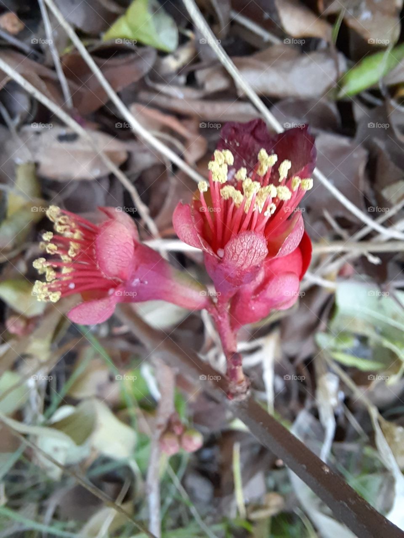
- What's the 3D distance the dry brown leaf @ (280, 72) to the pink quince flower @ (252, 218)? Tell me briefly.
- Best guess: 2.4in.
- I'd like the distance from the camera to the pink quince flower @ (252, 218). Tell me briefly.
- Around 4.4in.
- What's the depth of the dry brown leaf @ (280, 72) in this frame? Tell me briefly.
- 6.0in from the camera.
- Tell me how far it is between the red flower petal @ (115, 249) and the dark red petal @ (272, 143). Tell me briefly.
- Best guess: 1.6in.
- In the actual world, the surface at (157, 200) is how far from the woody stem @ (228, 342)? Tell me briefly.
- Around 2.4in.
